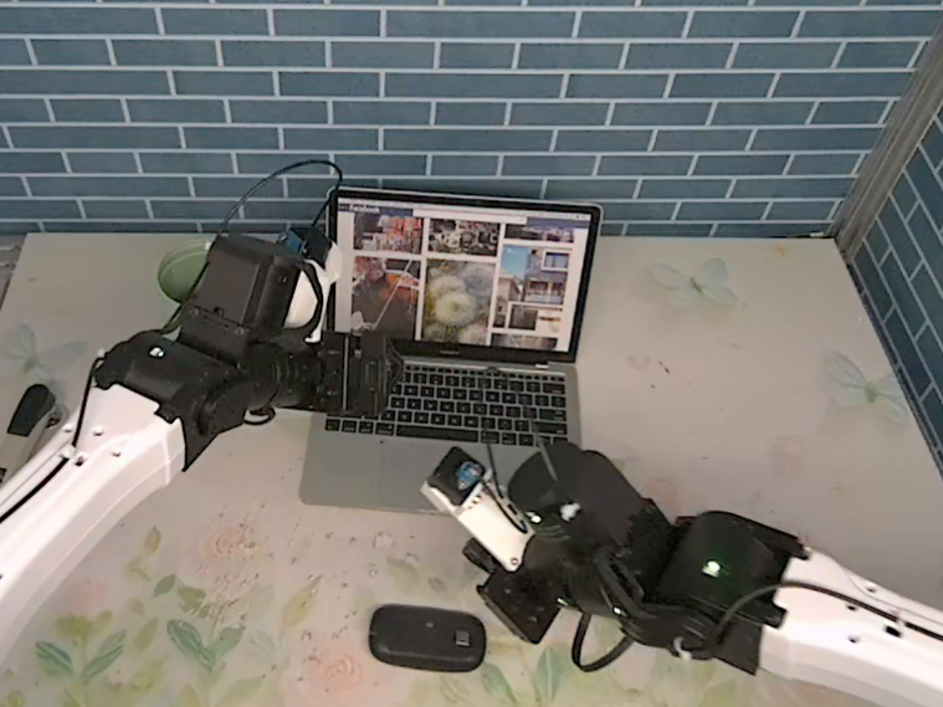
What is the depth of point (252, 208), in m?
1.24
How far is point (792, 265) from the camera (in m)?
1.23
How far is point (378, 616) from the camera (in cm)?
88.3
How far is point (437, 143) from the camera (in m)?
1.13
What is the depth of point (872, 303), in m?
1.22
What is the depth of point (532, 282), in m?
1.04
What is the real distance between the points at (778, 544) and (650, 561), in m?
0.08
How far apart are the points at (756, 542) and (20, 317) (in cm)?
92.5
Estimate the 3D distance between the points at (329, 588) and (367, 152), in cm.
53.8
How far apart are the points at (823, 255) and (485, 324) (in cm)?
51.6
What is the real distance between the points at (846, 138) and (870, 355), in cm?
27.3
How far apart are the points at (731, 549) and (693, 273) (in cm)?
72.2
